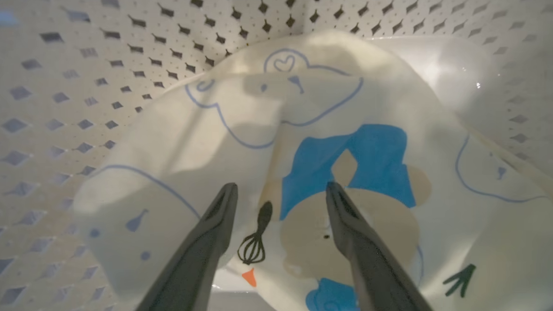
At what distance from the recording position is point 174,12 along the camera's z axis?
0.09 m

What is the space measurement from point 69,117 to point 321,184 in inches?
5.70

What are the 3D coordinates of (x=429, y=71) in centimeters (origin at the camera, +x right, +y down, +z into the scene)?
(9.8, -5.4, 14.2)

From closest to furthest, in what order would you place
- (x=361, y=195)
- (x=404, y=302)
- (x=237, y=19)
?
(x=404, y=302)
(x=237, y=19)
(x=361, y=195)

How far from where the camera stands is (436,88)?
0.476 feet

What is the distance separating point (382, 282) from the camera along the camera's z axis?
79mm

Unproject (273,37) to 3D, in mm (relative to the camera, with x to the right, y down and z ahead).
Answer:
(-2, -77, 149)

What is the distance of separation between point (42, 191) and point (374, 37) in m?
0.20

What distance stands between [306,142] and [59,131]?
0.13 metres

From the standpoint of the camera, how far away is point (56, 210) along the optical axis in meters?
0.12

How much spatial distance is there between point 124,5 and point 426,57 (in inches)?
6.36

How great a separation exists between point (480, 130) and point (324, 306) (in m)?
0.15

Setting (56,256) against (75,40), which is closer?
(75,40)

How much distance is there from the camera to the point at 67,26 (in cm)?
8.4

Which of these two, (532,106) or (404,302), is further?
(532,106)

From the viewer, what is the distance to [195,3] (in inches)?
3.59

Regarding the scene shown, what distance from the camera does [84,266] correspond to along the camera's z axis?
0.14 m

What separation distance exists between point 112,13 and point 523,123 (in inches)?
8.09

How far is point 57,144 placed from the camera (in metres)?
0.12

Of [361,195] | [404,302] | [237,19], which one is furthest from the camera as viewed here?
[361,195]

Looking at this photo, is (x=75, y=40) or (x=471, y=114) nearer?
(x=75, y=40)

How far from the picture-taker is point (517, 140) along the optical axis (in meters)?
0.12

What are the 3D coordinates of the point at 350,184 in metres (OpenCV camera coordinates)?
(0.049, 0.019, 0.150)
